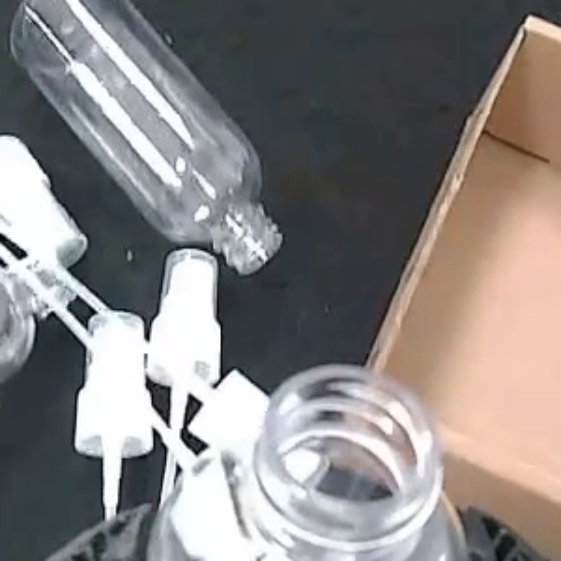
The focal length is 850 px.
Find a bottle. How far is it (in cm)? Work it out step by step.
Pixel: (124, 94)
Opposite edges: (103, 163), (199, 83)
Size in the image = sqrt((199 - 103)^2 + (163 - 83)^2) = 125 px
Physical size ≈ 4.0 cm
Distance = focal length * physical size / size in the image = 850 * 4.0 / 125 = 27.2 cm
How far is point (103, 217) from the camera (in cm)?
28.1
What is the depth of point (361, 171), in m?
0.299
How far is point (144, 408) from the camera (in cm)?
25.2
